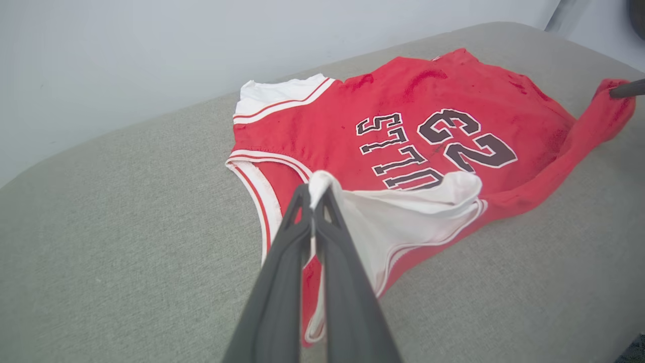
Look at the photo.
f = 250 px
ok so the surface at (474,15) and the surface at (487,166), which one is further away from the camera in this shot
Format: JSON
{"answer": "surface at (474,15)"}
Let me know the depth of the garment located at (403,125). Give it in centimeters. A rough figure will do. Format: JSON
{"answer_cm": 32}
Tell me which of the surface at (414,26) and the surface at (490,274) sits nearer to the lens. Format: JSON
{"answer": "surface at (490,274)"}
Estimate the true distance between the garment located at (403,125) and the surface at (474,15). Give it in centimeters. A rough figure will do. Format: JSON
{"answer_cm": 70}
What distance separates the surface at (417,143) from the camera in centimeters? A rough figure will do. Format: JSON
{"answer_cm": 30}
Checking: how far is the surface at (107,60) from my camera right now in centimeters? A rough figure will do. Format: JSON
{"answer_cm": 44}
Between the surface at (490,274) and the surface at (417,143), what's the distance in centimeters? A rough figure will do. Format: JSON
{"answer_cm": 15}
